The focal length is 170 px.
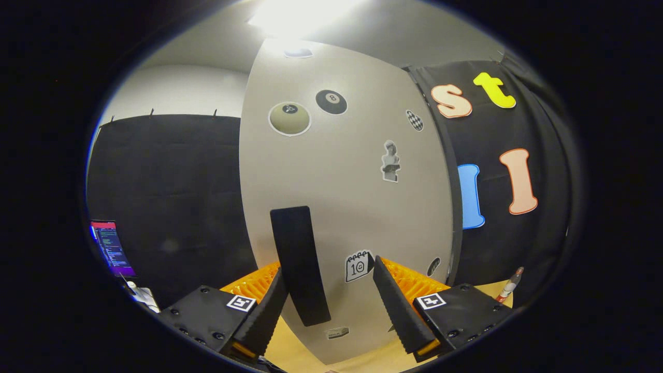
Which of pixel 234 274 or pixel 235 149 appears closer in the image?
pixel 234 274

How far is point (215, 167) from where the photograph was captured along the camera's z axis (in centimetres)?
95.1

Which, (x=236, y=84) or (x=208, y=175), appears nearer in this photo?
(x=208, y=175)

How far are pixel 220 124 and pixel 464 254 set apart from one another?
177.1 centimetres

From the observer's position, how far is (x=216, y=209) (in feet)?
2.962

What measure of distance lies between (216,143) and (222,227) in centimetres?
68.8

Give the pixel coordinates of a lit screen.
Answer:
[111,249]

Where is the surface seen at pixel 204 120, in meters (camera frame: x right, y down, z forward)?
(-0.992, -0.632, 0.876)

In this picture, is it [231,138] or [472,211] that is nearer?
[472,211]

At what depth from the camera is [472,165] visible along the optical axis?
468mm

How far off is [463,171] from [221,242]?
4.355ft

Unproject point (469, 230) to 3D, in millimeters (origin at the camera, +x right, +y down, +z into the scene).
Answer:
(513, 163, 490)

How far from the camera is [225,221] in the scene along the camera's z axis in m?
0.935

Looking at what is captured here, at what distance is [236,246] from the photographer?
37.12 inches

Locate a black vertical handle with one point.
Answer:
(299,264)

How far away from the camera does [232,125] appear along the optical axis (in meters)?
1.114

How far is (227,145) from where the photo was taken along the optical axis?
1.058 metres

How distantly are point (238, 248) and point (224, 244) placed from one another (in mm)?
111

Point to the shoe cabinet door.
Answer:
[352, 207]

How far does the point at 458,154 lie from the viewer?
19.77 inches
